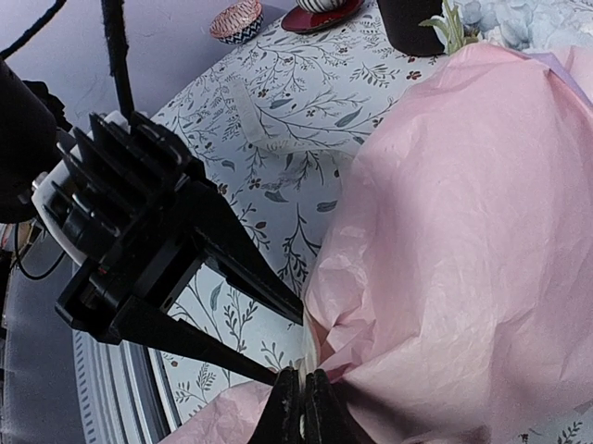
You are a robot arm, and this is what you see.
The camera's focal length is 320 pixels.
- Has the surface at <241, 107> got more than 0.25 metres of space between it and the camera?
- Yes
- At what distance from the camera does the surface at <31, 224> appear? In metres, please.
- 0.598 metres
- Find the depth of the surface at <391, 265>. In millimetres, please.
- 95 millimetres
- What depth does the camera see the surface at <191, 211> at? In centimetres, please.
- 13.4 centimetres
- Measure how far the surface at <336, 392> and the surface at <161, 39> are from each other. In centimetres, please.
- 68.4 centimetres
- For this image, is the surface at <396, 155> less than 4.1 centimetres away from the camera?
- No
